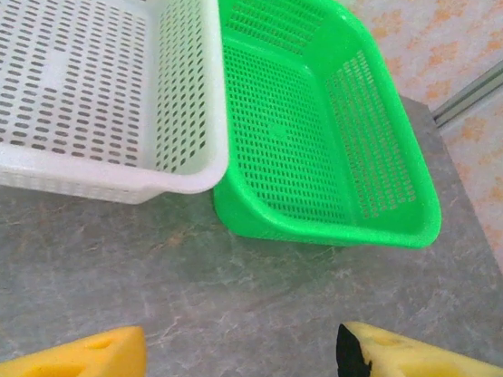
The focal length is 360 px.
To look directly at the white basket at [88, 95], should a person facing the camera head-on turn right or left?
Right
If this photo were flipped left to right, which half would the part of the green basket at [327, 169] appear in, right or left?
Left
